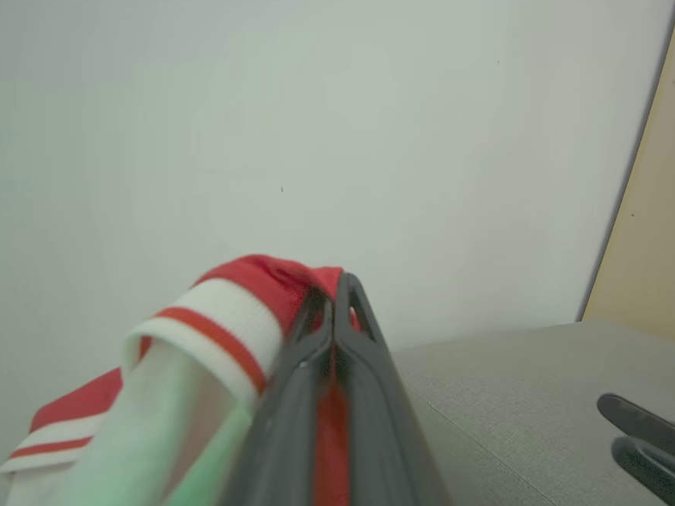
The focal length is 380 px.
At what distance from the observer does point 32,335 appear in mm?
431

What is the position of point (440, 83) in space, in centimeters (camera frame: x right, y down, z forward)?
(19.8, -32.6, 74.4)

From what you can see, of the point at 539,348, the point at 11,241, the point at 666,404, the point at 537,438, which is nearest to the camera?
the point at 11,241

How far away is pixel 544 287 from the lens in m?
1.22

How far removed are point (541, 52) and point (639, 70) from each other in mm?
361

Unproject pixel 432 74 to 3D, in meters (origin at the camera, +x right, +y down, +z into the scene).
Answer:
(0.178, -0.334, 0.723)

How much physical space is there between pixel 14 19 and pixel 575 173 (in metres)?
1.29

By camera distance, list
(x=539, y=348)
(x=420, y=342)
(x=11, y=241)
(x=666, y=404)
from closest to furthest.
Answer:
(x=11, y=241) < (x=666, y=404) < (x=539, y=348) < (x=420, y=342)

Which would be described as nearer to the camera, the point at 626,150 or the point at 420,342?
the point at 420,342

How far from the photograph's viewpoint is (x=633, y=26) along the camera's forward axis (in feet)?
3.14

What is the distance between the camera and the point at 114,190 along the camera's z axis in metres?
0.46

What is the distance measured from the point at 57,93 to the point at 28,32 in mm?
61

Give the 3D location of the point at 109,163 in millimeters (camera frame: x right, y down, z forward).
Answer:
(-275, -108, 448)

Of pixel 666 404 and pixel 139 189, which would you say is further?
pixel 666 404

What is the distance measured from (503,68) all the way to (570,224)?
60.7 cm

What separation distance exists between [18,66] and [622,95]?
1.40 m

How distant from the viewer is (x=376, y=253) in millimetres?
755

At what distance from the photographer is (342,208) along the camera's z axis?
67.8cm

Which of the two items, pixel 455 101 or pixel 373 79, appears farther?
pixel 455 101

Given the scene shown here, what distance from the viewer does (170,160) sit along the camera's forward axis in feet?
1.61

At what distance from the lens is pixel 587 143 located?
1123 millimetres

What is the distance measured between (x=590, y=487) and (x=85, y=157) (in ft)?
2.33

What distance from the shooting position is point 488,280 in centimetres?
101.9
